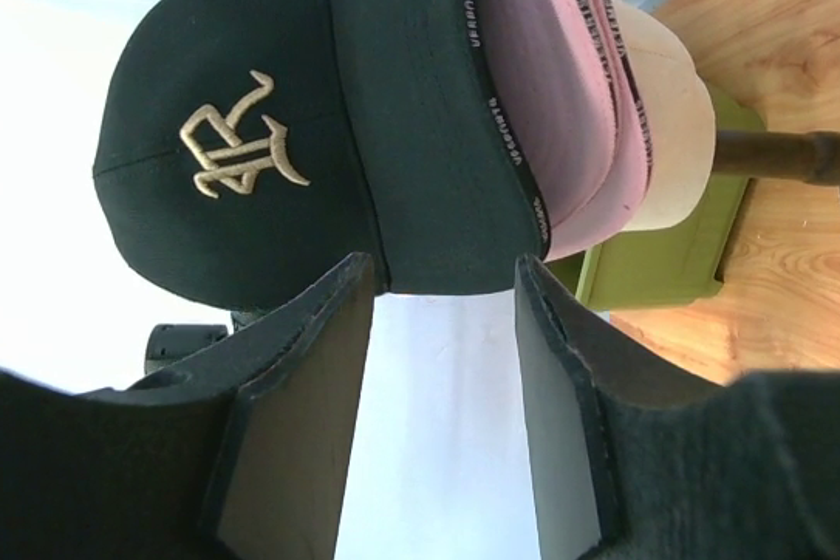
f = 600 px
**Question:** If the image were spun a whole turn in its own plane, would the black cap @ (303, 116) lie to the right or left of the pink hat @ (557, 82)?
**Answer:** left

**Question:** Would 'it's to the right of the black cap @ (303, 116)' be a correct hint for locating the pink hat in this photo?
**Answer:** yes

